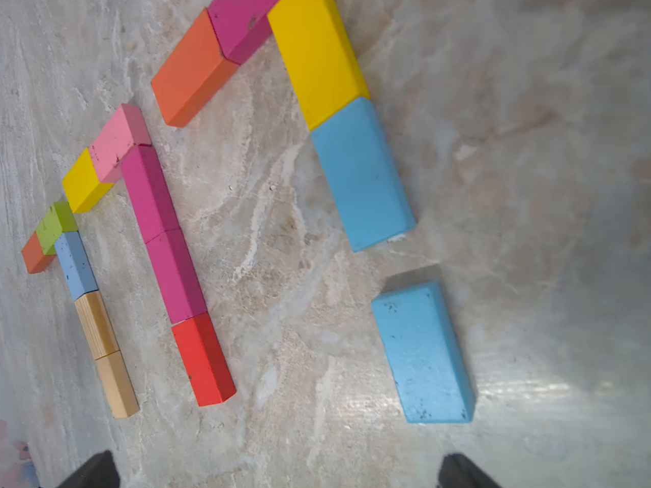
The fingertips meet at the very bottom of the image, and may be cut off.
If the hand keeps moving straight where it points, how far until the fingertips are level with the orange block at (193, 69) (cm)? 16.5cm
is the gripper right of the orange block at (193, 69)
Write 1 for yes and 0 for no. 1
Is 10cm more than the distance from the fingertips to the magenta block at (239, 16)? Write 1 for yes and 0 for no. 0
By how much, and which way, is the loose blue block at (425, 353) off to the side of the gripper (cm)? right 6.2cm
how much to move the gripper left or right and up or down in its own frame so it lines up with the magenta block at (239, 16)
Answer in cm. left 2.5cm and up 12.2cm
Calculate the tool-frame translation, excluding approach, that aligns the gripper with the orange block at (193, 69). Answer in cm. left 5.5cm and up 10.1cm
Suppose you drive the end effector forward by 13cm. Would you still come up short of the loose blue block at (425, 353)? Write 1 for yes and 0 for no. 0
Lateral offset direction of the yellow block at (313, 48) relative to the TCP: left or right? right
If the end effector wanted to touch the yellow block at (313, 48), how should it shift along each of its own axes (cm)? right 1.1cm, up 10.6cm and forward 12.1cm
